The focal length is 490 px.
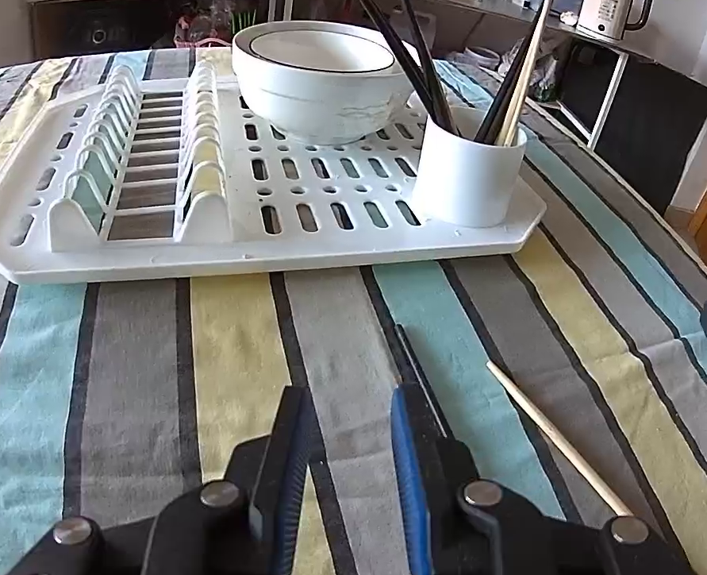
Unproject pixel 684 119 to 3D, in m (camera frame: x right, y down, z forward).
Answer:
(1.360, -0.675, 1.579)

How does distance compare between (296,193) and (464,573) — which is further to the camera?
(296,193)

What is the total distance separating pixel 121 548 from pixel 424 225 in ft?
0.896

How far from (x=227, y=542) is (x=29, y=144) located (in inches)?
14.99

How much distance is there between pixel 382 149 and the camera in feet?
1.286

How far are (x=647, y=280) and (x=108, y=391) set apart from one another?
1.200ft

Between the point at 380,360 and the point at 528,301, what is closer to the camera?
the point at 380,360

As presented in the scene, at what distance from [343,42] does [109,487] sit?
38.7 centimetres

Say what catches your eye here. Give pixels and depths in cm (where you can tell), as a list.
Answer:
- white plastic drying rack (165,260): 24.8 cm
- white utensil cup (470,181): 29.4 cm
- dark chopstick (419,372)

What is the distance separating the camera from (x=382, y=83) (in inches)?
12.74

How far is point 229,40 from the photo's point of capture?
1.149m

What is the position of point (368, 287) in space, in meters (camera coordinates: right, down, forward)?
(0.008, 0.000, 0.274)

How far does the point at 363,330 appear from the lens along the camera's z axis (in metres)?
0.250

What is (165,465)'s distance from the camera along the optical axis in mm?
178

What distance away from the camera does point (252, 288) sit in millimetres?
259

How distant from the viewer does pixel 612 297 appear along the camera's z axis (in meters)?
0.306

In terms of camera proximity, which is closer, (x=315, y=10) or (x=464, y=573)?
(x=464, y=573)

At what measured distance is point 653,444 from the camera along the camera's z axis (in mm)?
219
